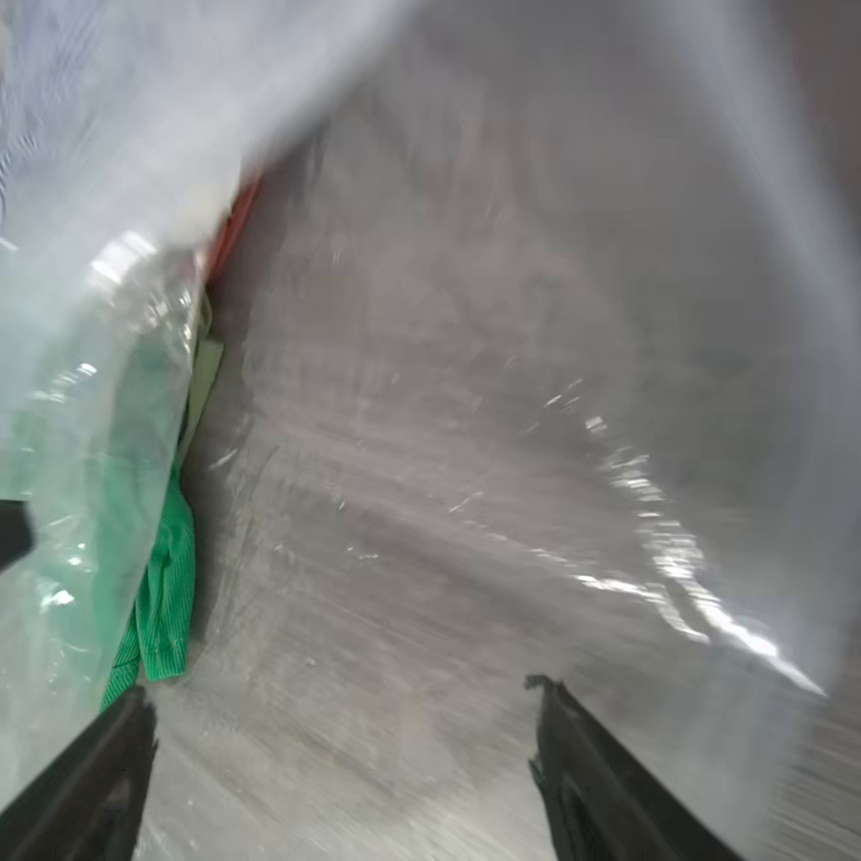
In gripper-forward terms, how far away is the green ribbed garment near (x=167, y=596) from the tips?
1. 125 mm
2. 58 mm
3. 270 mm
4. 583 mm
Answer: 1.
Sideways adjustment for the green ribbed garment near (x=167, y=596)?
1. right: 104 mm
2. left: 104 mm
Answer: 2.
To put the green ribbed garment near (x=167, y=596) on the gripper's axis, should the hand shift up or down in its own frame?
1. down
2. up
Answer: 1.
